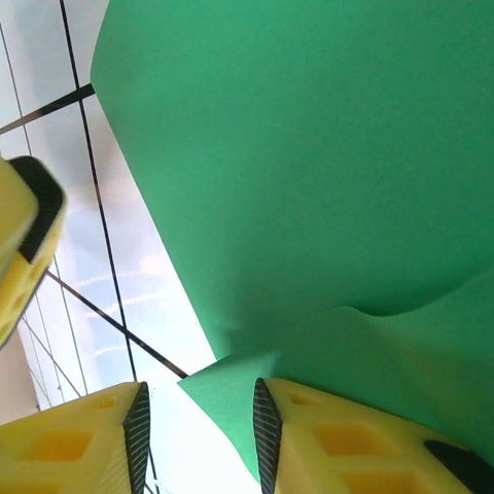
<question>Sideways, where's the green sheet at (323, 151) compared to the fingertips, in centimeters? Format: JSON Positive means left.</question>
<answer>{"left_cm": -2.0}</answer>
